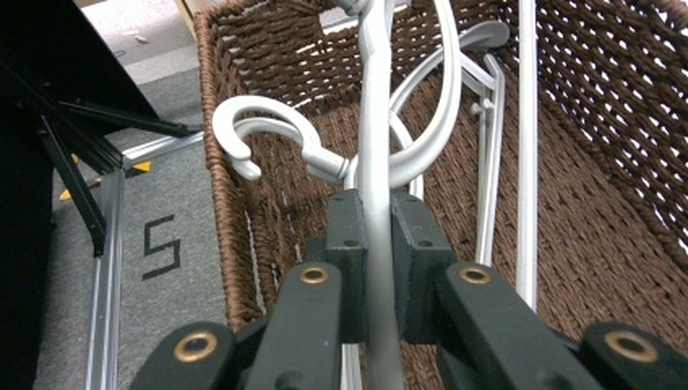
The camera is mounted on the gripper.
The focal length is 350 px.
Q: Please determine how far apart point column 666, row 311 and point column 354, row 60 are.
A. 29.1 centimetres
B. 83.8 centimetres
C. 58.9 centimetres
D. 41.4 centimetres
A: A.
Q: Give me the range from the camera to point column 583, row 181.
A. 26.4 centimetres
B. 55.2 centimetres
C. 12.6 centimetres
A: A.
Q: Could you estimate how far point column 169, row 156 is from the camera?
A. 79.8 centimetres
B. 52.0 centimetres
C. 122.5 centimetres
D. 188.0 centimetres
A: C.
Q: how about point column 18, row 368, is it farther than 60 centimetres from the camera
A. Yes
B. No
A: A.
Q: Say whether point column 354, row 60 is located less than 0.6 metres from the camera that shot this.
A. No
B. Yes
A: B.
